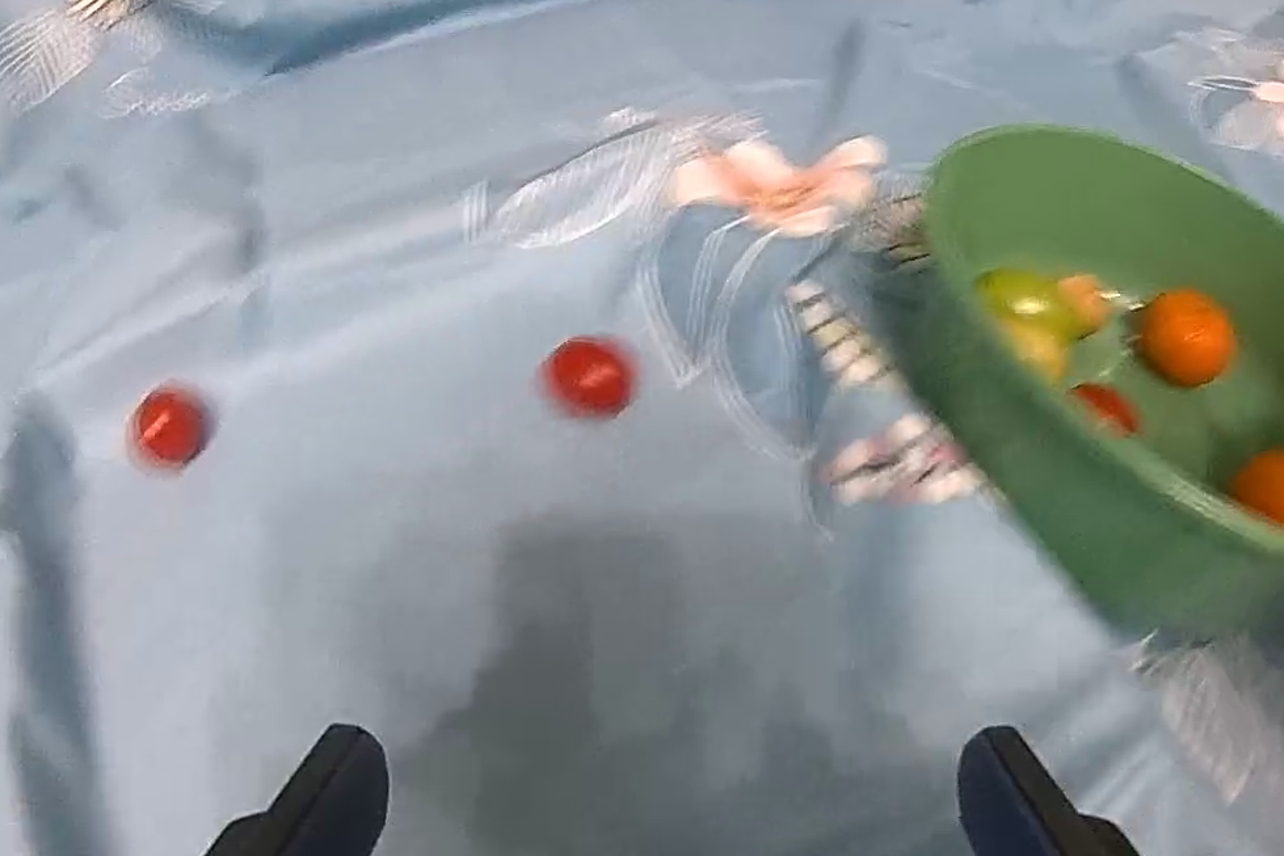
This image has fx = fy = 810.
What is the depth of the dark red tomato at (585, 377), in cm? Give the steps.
True size ≈ 2.9 cm
Opposite edges: (543, 377), (634, 377)
Size in pixels = 634 − 543 = 91 px
Distance = focal length × true size / size in pixels = 810 × 2.9 / 91 = 25.8 cm
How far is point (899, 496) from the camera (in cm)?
22.5
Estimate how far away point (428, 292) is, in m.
0.282
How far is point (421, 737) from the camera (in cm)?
20.1
